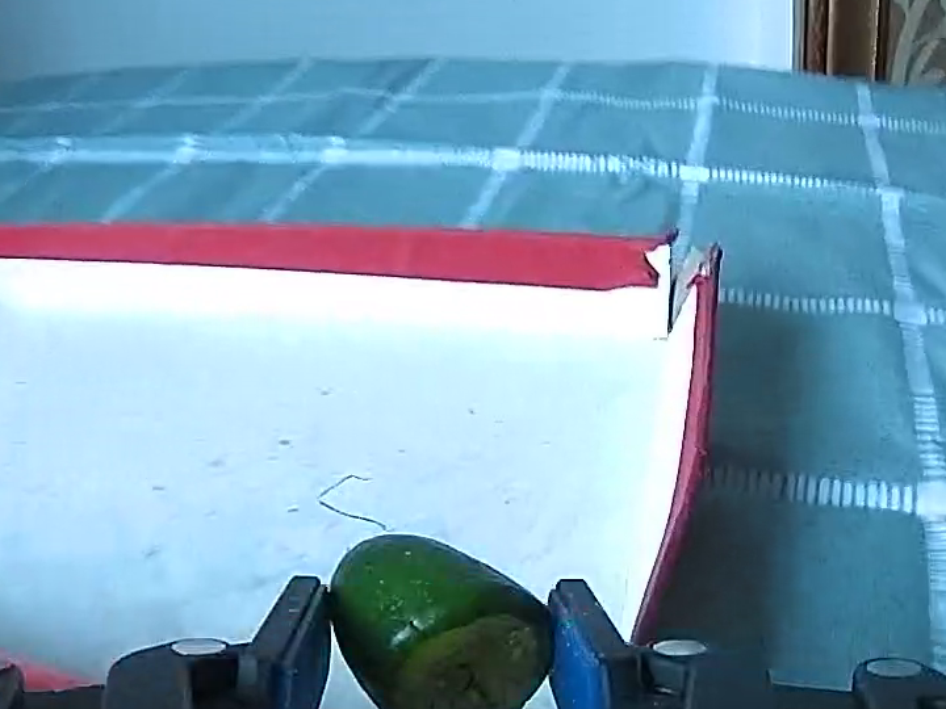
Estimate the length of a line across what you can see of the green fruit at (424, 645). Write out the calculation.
Real size ≈ 2.3 cm
Edge pixels: (380, 708), (482, 565)
Apparent size = √((482 − 380)² + (708 − 565)²) = 176 px
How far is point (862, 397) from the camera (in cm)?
29.1
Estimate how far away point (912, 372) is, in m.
0.30
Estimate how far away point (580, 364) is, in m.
0.31
